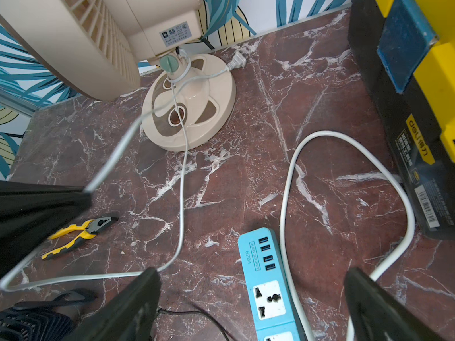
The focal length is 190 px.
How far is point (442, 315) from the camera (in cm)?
20.9
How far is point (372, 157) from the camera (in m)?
0.27
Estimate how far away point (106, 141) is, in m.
0.47
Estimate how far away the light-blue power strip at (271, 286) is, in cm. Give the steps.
Physical span ≈ 5.1 cm
Edge pixels: (248, 294), (286, 282)
Span in pixels = √((286 − 248)² + (294 − 282)²) = 40 px
Depth = focal length × physical span / span in pixels = 190 × 5.1 / 40 = 24.2 cm
